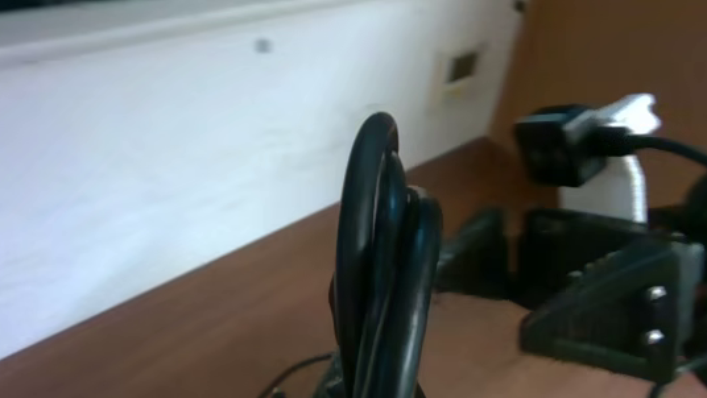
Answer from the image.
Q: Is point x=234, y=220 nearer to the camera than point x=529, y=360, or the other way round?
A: point x=529, y=360
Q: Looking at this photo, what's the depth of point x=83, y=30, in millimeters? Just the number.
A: 448
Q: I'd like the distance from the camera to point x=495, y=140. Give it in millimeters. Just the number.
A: 1038
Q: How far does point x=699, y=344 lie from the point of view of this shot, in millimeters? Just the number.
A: 237
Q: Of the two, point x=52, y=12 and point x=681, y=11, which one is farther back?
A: point x=681, y=11
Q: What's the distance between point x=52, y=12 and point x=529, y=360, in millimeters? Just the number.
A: 715
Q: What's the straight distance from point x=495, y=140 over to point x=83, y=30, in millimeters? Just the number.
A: 856
